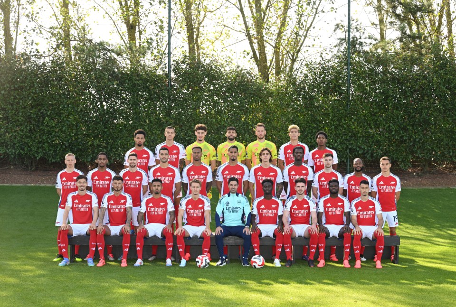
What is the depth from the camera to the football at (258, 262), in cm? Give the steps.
Edge pixels: (250, 261), (264, 261)
True size across the view ≈ 21.0 cm
Apparent size = 264 − 250 = 14 px
Focal length ≈ 490 px
Depth = focal length × true size / apparent size = 490 × 21.0 / 14 = 735.0 cm
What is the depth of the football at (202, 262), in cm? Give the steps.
Edge pixels: (195, 261), (210, 261)
True size across the view ≈ 21.3 cm
Apparent size = 210 − 195 = 15 px
Depth = focal length × true size / apparent size = 490 × 21.3 / 15 = 695.8 cm
